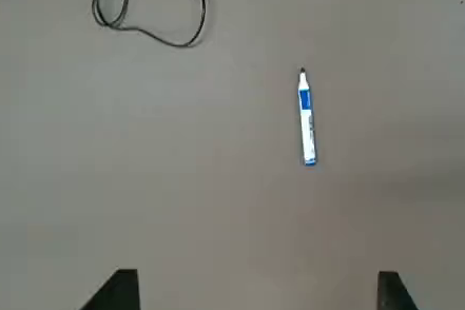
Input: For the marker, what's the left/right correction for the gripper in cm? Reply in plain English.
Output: Best guess: 3.3 cm to the right.
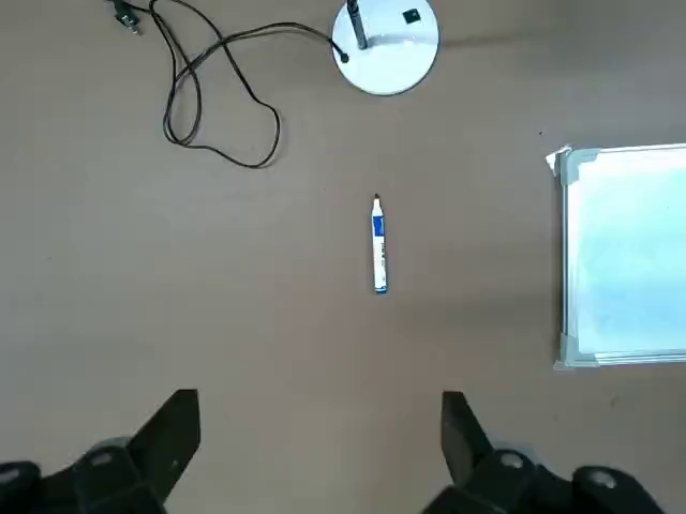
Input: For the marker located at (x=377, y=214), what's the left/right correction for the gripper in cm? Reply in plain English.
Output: Best guess: 4.6 cm to the right.
